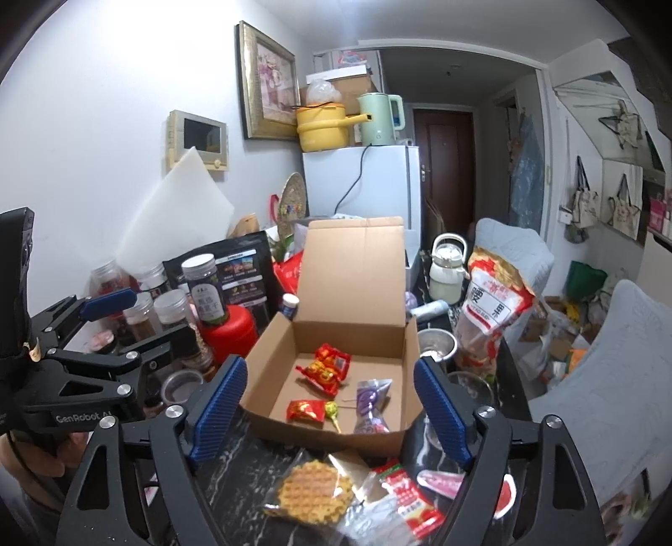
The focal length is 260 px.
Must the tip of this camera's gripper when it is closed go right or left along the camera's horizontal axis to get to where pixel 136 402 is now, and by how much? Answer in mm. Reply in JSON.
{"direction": "left", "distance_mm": 83}

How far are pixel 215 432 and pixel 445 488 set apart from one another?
1.156 ft

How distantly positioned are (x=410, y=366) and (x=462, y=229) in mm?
3876

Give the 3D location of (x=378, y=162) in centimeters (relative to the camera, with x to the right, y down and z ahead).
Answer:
(20.0, -52.3, 98.7)

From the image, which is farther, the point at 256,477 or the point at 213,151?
the point at 213,151

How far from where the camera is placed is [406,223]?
1.089 m

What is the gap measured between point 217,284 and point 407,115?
389.4 cm

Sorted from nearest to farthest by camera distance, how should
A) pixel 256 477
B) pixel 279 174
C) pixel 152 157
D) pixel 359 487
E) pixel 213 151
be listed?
pixel 359 487 < pixel 256 477 < pixel 152 157 < pixel 213 151 < pixel 279 174

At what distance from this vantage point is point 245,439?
0.372 meters

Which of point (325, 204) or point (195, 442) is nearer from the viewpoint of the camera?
point (195, 442)

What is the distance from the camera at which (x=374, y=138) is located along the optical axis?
95.5cm

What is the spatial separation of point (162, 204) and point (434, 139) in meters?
3.802

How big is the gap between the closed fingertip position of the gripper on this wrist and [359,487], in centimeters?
22.8

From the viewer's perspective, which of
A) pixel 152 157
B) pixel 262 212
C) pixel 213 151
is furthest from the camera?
pixel 262 212

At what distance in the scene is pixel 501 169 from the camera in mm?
2444

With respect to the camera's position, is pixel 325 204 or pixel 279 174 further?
pixel 325 204

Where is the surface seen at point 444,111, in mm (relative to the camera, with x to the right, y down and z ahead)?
(1639, -2534, 2859)

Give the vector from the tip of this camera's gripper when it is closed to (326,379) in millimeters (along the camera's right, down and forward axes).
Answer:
(-9, 135, 327)

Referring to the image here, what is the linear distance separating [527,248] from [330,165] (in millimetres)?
844

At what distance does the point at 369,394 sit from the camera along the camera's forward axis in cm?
39.9

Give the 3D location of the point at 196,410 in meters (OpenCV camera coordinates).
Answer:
(-0.049, 0.045, 0.077)

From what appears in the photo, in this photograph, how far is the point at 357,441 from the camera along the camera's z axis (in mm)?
302

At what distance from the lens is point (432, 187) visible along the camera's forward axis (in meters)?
3.449

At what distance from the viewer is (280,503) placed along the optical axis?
22.8 centimetres

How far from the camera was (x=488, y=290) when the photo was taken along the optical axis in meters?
0.400

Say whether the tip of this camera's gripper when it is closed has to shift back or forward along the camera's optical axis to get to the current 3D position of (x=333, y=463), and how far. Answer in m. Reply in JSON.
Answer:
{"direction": "forward", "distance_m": 0.158}

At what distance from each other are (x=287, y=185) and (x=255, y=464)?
0.688 meters
